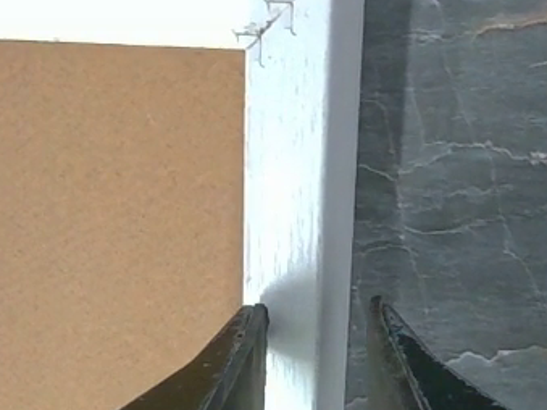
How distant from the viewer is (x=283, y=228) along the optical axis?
16.6 centimetres

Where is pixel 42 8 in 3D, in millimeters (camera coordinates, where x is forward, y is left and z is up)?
(172, 54, 46)

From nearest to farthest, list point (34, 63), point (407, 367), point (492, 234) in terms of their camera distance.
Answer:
point (407, 367), point (492, 234), point (34, 63)

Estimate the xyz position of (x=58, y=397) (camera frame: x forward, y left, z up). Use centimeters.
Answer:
(19.3, 5.9, -5.3)

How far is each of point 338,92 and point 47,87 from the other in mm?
73

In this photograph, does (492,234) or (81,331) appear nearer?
(492,234)

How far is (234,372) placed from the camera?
0.101 meters

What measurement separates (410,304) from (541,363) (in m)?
0.033

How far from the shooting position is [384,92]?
0.159 meters

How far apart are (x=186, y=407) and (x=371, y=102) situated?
0.093 meters

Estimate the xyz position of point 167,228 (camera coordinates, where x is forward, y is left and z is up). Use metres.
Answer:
(0.175, 0.026, -0.006)

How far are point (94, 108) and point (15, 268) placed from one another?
0.050m

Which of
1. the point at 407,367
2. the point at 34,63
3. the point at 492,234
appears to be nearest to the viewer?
the point at 407,367

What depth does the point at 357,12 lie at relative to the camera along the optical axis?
15.6 centimetres

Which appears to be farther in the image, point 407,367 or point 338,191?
point 338,191

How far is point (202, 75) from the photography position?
0.166 metres

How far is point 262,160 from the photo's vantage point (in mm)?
165

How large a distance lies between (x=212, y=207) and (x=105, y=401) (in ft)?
0.206

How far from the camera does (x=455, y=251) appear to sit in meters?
0.160

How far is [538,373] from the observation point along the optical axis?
0.517 ft

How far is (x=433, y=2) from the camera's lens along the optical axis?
5.96 inches

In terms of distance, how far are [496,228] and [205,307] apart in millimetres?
73

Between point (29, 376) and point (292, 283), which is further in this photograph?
point (29, 376)
